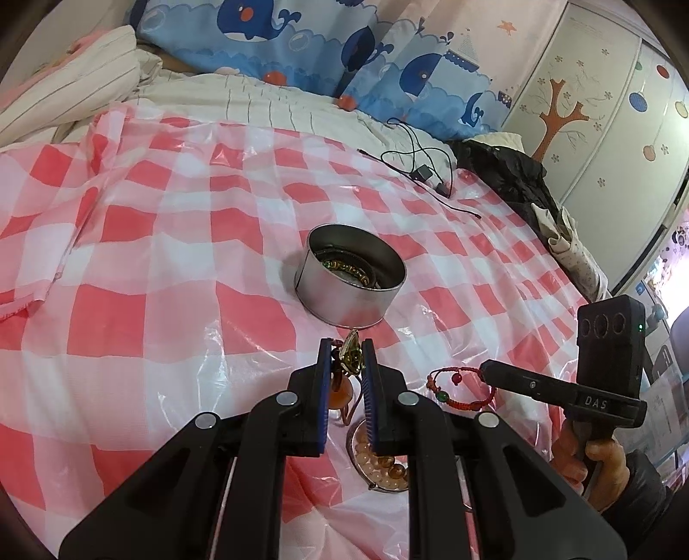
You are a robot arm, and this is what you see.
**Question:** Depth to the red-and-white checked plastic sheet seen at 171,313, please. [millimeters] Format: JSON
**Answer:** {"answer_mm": 148}

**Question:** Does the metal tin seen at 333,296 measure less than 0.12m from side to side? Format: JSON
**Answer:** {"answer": true}

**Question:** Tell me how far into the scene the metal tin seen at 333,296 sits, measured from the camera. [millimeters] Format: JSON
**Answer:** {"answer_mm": 217}

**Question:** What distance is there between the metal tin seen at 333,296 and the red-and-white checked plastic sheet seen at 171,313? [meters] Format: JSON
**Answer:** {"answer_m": 0.127}

